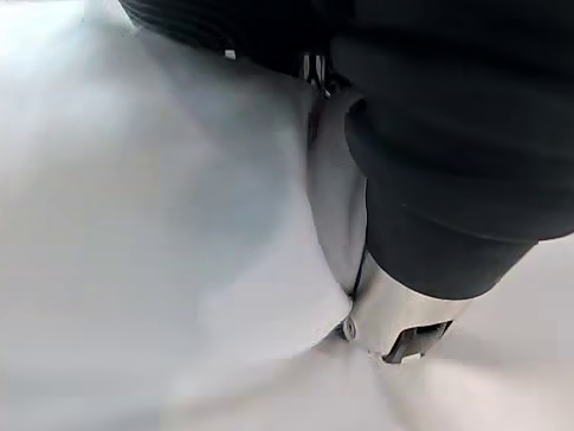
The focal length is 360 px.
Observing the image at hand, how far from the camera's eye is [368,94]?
74 mm

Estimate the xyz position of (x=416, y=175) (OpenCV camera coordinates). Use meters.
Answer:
(0.027, -0.008, 0.073)

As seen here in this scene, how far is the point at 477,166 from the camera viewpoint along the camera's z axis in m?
0.068

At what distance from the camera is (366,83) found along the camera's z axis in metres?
0.072

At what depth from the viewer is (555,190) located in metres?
0.066

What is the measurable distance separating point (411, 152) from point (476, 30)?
0.024 meters

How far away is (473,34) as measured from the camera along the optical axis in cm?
5.6

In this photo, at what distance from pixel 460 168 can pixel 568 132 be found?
0.018m

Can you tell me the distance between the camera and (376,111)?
75mm

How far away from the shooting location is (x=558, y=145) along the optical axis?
5.9cm

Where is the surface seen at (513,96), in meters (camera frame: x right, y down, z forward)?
(0.037, -0.019, 0.057)

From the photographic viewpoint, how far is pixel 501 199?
0.068 meters

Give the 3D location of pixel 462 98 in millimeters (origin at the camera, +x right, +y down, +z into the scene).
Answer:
(30, -20, 60)

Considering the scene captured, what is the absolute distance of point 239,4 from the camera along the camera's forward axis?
0.121 m
